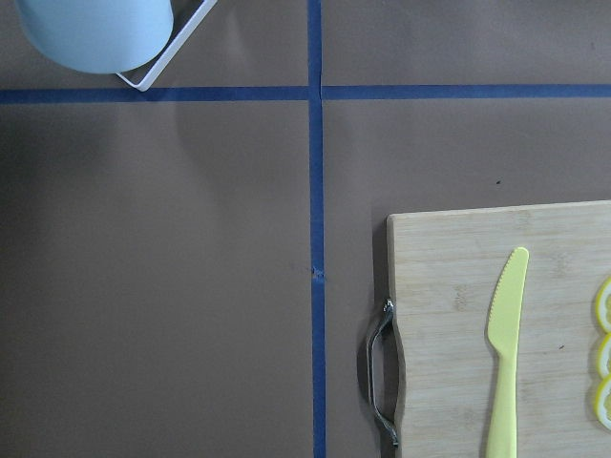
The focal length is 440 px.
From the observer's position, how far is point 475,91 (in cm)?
32.7

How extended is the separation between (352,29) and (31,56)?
0.751 ft

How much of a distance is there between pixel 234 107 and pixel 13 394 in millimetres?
269

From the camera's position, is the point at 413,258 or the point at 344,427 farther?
the point at 344,427

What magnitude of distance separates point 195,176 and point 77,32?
0.435 feet

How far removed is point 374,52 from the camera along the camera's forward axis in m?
0.32

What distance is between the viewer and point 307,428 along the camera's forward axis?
34.3cm

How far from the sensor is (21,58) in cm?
31.2

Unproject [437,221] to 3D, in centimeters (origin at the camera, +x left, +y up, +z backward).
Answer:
(-9.5, 0.6, -31.9)

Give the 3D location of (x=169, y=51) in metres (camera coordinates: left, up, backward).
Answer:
(0.095, 0.125, -0.309)

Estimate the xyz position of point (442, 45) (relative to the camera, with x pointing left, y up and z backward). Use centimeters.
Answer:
(-10.0, 13.5, -32.3)

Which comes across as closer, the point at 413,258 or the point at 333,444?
the point at 413,258

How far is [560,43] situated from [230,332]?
12.85 inches

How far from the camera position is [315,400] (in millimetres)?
341

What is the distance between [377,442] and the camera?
34.6cm

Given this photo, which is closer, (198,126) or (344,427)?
(198,126)

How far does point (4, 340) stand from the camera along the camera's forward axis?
0.32 metres

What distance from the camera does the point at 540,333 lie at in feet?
1.08

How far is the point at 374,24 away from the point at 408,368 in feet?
0.83

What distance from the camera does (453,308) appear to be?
32.4 cm

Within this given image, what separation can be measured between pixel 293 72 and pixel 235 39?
47 millimetres
